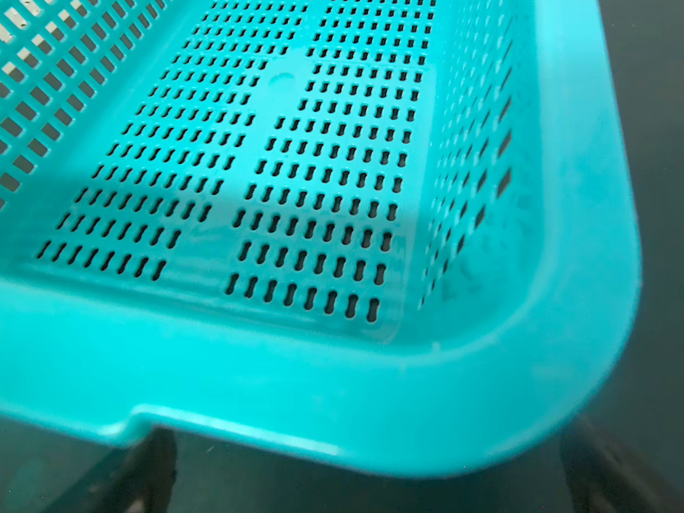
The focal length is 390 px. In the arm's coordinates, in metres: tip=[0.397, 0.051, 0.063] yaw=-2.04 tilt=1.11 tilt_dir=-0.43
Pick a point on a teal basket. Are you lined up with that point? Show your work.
Teal basket: pixel (214, 376)
Going straight down, the gripper lands at: (359, 435)
Gap right in the picture ≈ -0.015 m
Gap up in the picture ≈ -0.001 m
Picture right, in the arm's axes = (cos(yaw), sin(yaw)) = (cos(-2.04), sin(-2.04)) = (-0.452, -0.892)
Picture up, in the arm's axes = (-sin(yaw), cos(yaw)) = (0.892, -0.452)
Move = gap right × picture right + gap up × picture up = -0.015 × (-0.452, -0.892) + (-0.001) × (0.892, -0.452) = (0.006, 0.014) m
Target = tip + move = (0.397, 0.051) + (0.006, 0.014) = (0.403, 0.065) m
Length of the move = √(0.006² + 0.014²) = 0.015 m
Lined up (within 0.02 m)? 0.015 < 0.02, so yes
